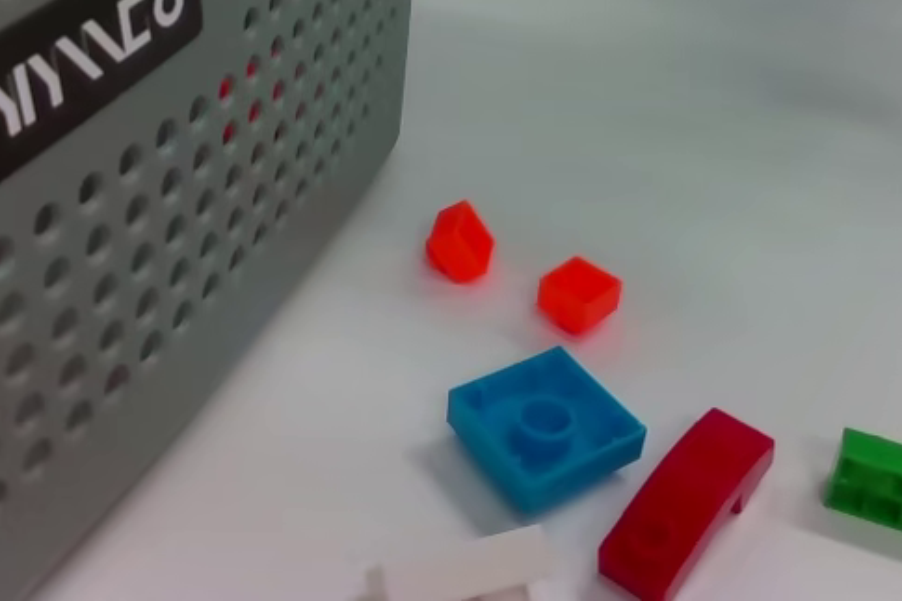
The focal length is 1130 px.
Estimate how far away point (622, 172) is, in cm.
36.2
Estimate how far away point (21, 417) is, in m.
0.18
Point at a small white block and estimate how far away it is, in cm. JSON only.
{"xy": [491, 566], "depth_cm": 20.8}
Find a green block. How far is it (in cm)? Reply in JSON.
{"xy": [888, 482], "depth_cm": 24.1}
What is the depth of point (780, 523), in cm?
24.3
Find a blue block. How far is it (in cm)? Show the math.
Position in the image: (542, 427)
Edge pixels: (478, 463), (605, 389)
Apparent span = sqrt((605 - 478)^2 + (463 - 389)^2) = 147 px
True span: about 3.4 cm
Distance from the camera = focal length * true span / apparent span = 1130 * 3.4 / 147 = 26.1 cm
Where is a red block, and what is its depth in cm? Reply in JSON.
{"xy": [707, 477], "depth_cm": 23.4}
